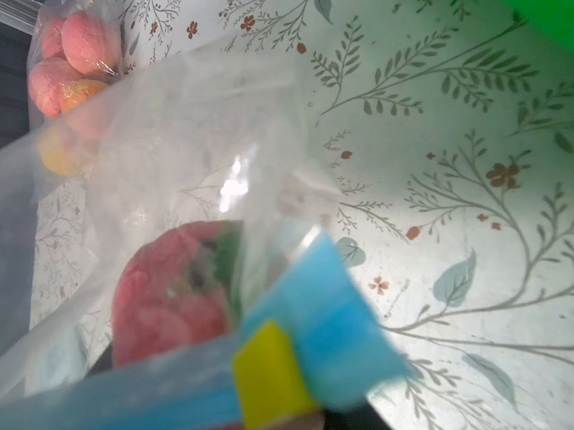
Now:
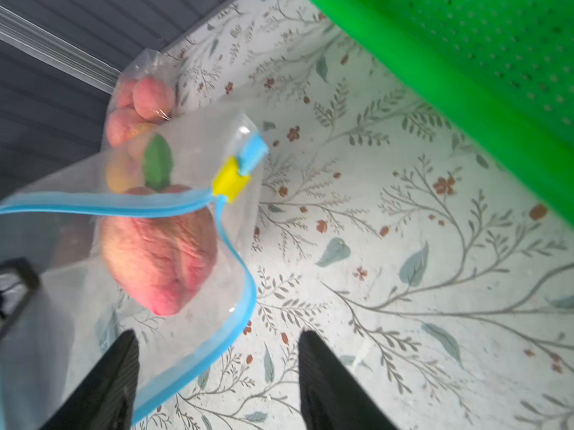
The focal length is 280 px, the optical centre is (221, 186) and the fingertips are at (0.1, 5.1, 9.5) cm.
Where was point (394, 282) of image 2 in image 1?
[426, 299]
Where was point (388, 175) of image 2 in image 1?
[420, 157]
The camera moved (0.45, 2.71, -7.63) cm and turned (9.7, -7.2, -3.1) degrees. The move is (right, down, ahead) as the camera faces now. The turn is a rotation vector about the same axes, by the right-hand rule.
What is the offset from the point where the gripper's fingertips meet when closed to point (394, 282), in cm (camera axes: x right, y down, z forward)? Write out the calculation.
In image 1: (426, 299)
Lens distortion: small
With the camera's turn undone = (426, 299) rotated by (-9.7, 7.2, 3.1) degrees = (502, 392)
Disparity in y = 392 - 282 = 110 px
Pixels from centre = 392 - 186 = 206 px
Depth = (focal length · move down - pixels from centre · move ahead) / disparity = (280 · 2.71 - 206 · (-7.63)) / 110 = (758.8 - (-1571.78)) / 110 = 2330.58 / 110 = 21.2 cm
Right of the camera ≈ 13.2 cm
Down from the camera ≈ 6.8 cm
Offset = (right, down, depth) - fingertips = (13.2, 6.8, 21.2) - (0.1, 5.1, 9.5) = (13.1, 1.7, 11.7) cm
Between the fingers? no
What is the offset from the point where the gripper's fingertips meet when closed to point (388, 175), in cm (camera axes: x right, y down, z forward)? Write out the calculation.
In image 1: (420, 157)
Lens distortion: small
With the camera's turn undone = (420, 157) rotated by (-9.7, 7.2, 3.1) degrees = (479, 217)
Disparity in x = 479 - 388 = 91 px
Pixels from centre = 479 - 221 = 258 px
Depth = (focal length · move right - pixels from centre · move ahead) / disparity = (280 · 0.45 - 258 · (-7.63)) / 91 = (126 - (-1968.54)) / 91 = 2094.54 / 91 = 23.0 cm
Right of the camera = (x - centre x) · depth / focal length = (388 - 221) · 23.0 / 280 = 13.7 cm
Down from the camera = (y - centre y) · depth / focal length = (175 - 186) · 23.0 / 280 = -0.9 cm
Offset = (right, down, depth) - fingertips = (13.7, -0.9, 23.0) - (0.1, 5.1, 9.5) = (13.6, -6.0, 13.5) cm
Between the fingers? no
